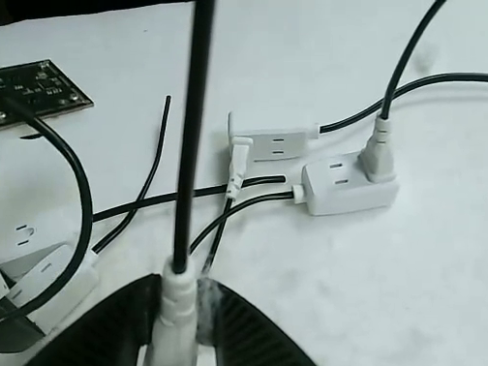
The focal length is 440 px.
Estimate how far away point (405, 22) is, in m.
0.333
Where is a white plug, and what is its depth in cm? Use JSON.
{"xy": [169, 363], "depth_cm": 12.4}
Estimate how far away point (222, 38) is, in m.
0.376
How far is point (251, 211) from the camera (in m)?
0.269
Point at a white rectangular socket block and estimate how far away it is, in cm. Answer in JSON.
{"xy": [338, 188], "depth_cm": 25.0}
